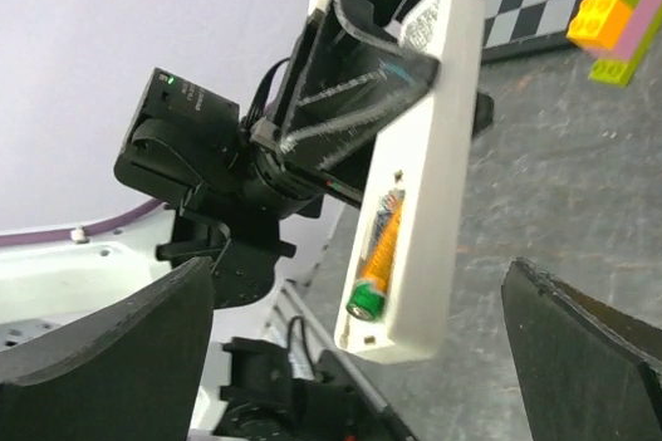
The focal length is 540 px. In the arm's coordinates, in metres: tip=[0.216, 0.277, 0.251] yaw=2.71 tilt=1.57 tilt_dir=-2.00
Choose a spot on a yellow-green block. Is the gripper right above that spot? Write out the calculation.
Yellow-green block: pixel (612, 72)
Going straight down, the gripper lands at: (403, 283)
Gap right in the image ~ -0.002 m
Gap up in the image ~ 0.257 m
Image right, in the arm's axes = (cos(yaw), sin(yaw)) = (cos(2.71), sin(2.71)) = (-0.908, 0.418)
Image up, in the arm's axes = (-sin(yaw), cos(yaw)) = (-0.418, -0.908)
Move = gap right * image right + gap up * image up = -0.002 * (-0.908, 0.418) + 0.257 * (-0.418, -0.908) = (-0.106, -0.234) m
Goal = tip + move = (0.216, 0.277) + (-0.106, -0.234) = (0.110, 0.043) m
Distance to move = sqrt((-0.106)**2 + (-0.234)**2) = 0.257 m
Lined up (within 0.02 m)? 0.257 >= 0.02, so no
